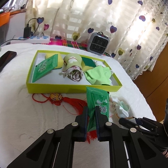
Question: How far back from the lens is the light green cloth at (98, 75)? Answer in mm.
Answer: 257 mm

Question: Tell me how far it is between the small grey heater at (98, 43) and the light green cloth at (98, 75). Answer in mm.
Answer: 269 mm

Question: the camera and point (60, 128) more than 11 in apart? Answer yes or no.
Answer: no

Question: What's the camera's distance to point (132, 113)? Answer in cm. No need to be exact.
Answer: 16 cm

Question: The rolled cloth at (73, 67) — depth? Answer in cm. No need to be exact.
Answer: 19 cm

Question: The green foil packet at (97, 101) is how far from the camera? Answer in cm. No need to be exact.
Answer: 13 cm

